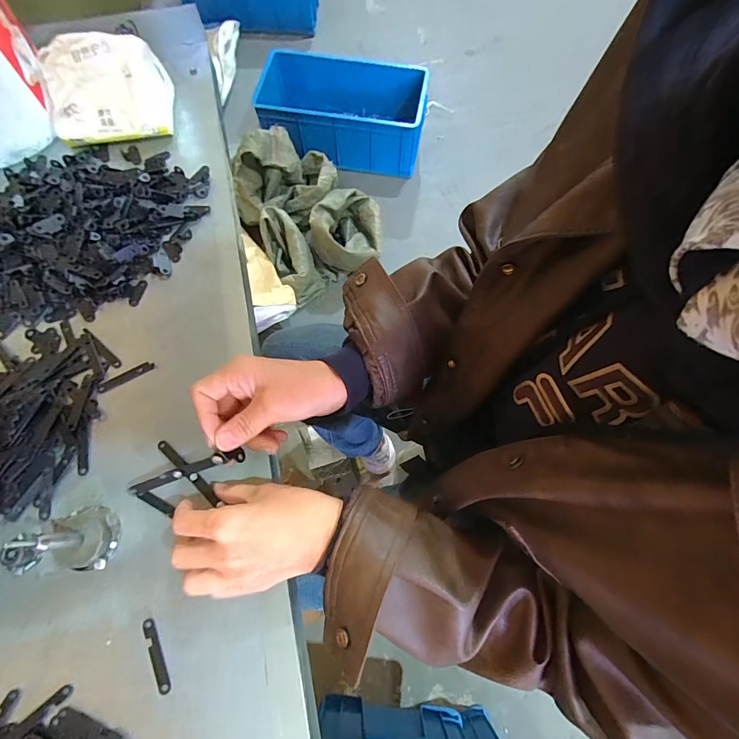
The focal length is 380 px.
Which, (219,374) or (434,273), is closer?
(219,374)

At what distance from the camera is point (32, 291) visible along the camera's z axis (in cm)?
37.5

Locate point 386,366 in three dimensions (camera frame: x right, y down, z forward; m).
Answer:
(0.014, -0.001, 0.297)

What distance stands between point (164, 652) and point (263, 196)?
138.3cm

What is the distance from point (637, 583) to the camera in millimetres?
168

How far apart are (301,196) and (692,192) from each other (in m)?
1.320

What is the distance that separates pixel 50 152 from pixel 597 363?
591 mm

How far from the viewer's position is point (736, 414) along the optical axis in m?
0.132

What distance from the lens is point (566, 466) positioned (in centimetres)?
19.9

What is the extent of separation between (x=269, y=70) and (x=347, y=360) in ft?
5.180

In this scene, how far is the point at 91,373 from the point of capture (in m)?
0.355

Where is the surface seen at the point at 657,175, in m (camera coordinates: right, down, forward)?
(0.116, -0.077, 0.156)

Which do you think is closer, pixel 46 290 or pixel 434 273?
pixel 434 273

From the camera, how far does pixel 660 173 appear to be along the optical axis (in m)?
0.155

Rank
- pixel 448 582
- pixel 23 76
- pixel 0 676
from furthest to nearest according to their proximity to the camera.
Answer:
1. pixel 23 76
2. pixel 0 676
3. pixel 448 582

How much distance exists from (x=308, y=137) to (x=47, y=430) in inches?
55.22

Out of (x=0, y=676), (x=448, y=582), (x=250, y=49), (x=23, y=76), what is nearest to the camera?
(x=448, y=582)

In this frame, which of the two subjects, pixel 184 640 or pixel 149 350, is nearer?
pixel 184 640

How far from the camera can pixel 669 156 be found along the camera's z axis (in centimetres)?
15.0

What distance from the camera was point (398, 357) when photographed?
0.301 meters

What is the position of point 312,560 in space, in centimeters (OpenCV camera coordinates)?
(-3.9, 13.3, 25.3)

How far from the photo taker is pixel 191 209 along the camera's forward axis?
42.3 cm

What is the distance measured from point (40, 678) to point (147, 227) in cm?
40.2
